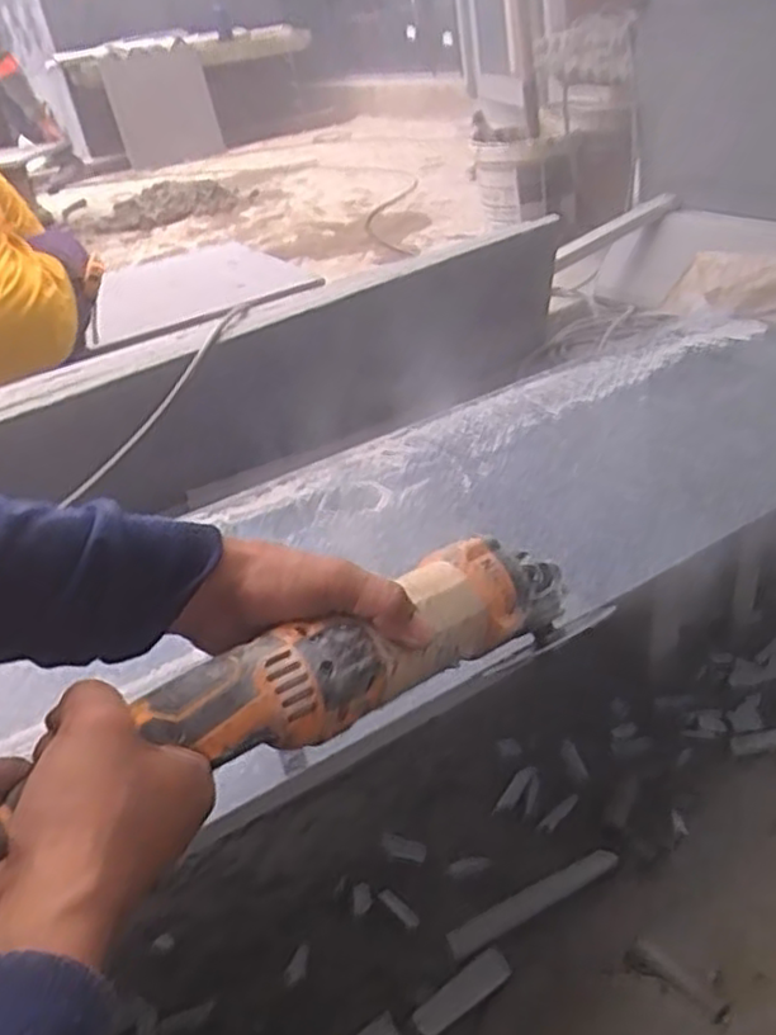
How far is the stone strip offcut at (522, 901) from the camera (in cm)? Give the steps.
Endpoints: (450, 950), (611, 852)
True size ≈ 14.8 cm
Size in pixels = √((611 - 450)² + (950 - 852)²) = 188 px
Focal length ≈ 840 px
Distance from the camera = focal length × true size / size in pixels = 840 × 14.8 / 188 = 66.1 cm
